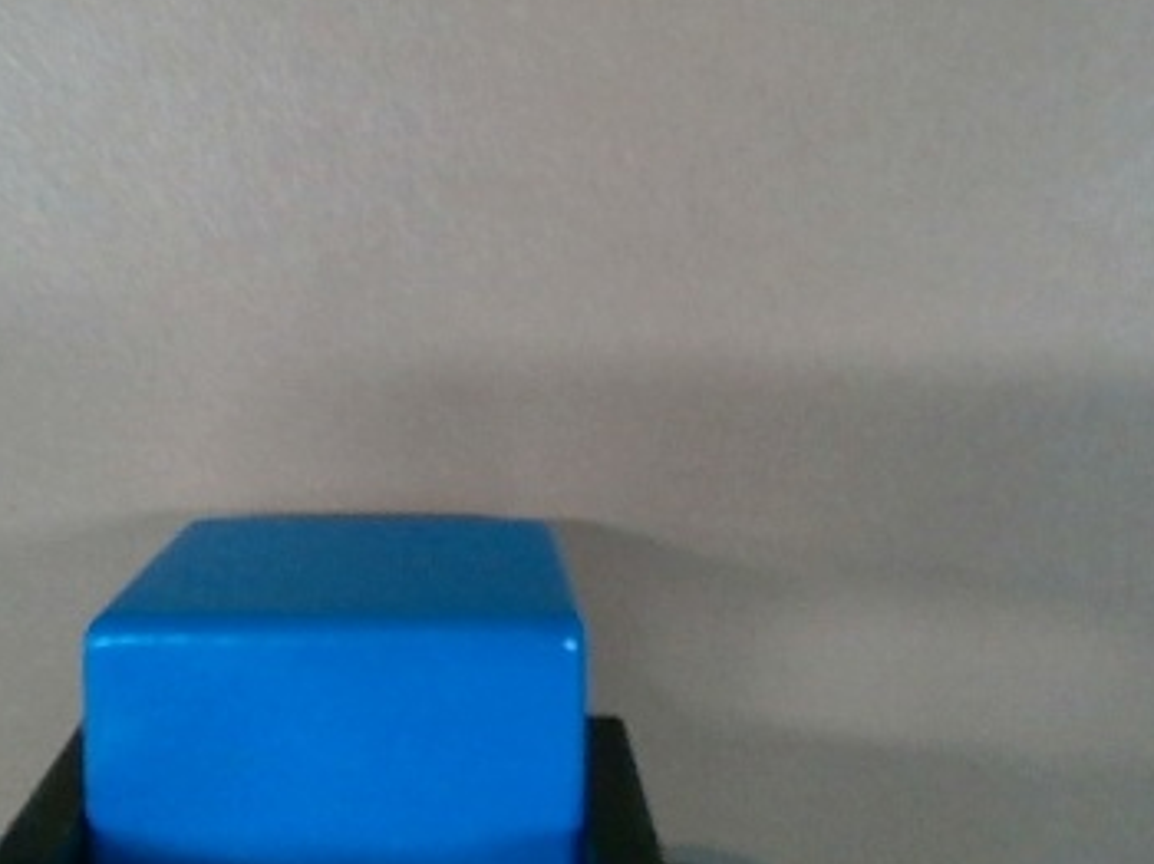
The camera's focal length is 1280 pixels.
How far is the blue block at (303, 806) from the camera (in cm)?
12.8
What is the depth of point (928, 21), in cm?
17.6
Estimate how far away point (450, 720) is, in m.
0.125
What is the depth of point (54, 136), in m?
0.185
